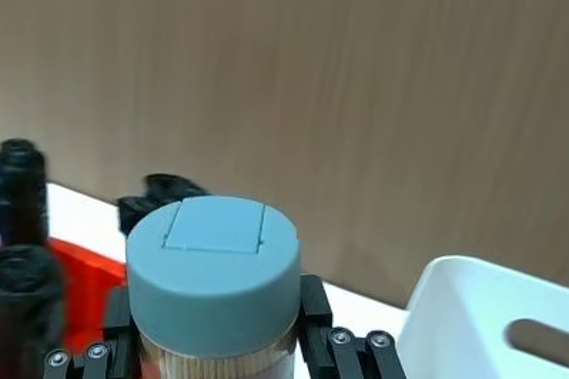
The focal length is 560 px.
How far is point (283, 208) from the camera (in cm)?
53.1
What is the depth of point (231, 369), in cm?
13.4
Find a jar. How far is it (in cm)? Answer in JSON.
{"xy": [213, 261], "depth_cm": 13.8}
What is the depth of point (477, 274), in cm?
37.7
